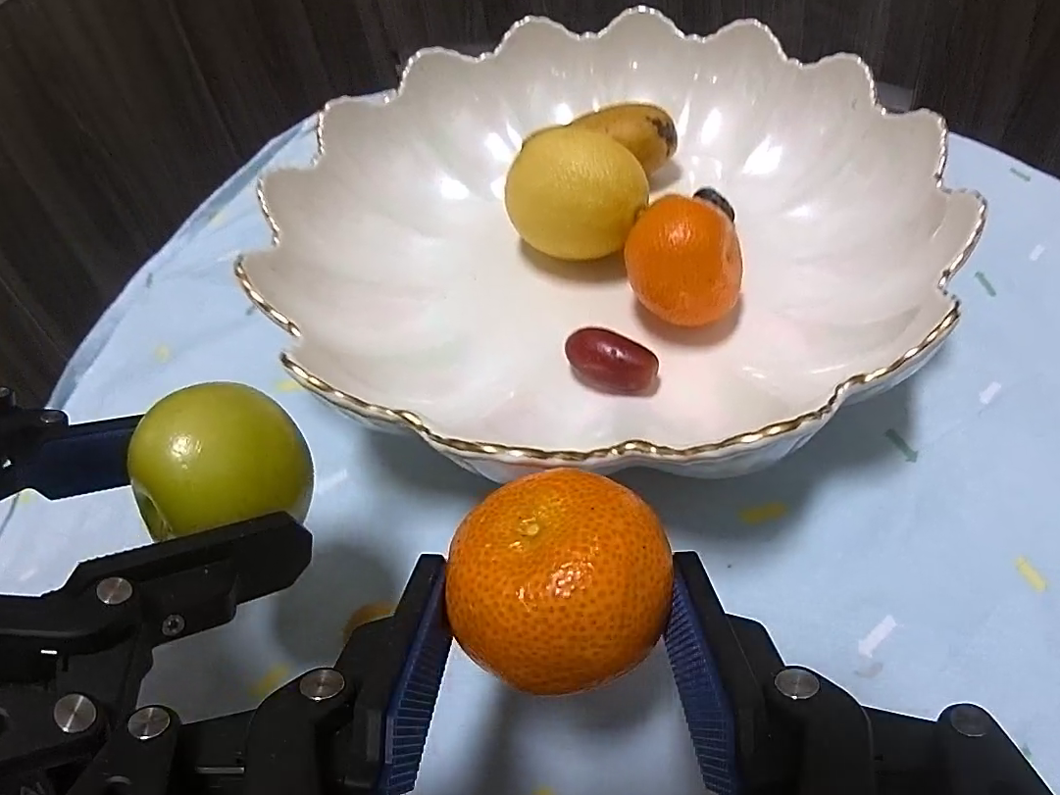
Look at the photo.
Input: Turning the image 90 degrees clockwise, in which half would the light blue cloth at pixel (980, 533) land, top or bottom? Answer in JSON.
Output: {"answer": "bottom"}
Input: Which side edge, left or right, could the light blue cloth at pixel (980, 533) reach with the shorter sideways trip? Answer in JSON.
Output: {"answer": "right"}
